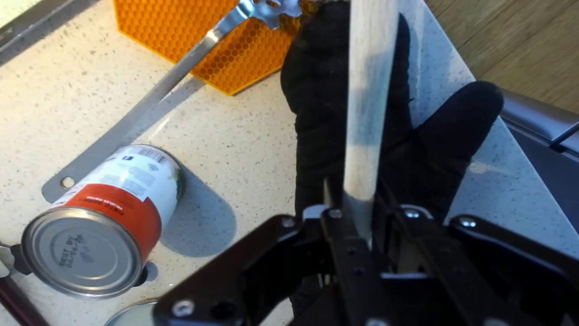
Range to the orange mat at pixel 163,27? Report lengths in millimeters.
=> It's about 256 millimeters away.
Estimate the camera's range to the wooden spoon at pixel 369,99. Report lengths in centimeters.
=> 12.2 centimeters or so.
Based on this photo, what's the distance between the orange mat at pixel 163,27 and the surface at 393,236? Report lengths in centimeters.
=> It comes to 23.2 centimeters.
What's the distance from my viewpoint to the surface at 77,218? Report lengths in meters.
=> Close to 0.204 meters.
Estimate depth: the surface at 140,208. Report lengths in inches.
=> Around 9.2 inches.
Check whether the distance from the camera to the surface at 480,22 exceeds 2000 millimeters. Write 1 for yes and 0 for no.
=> 0
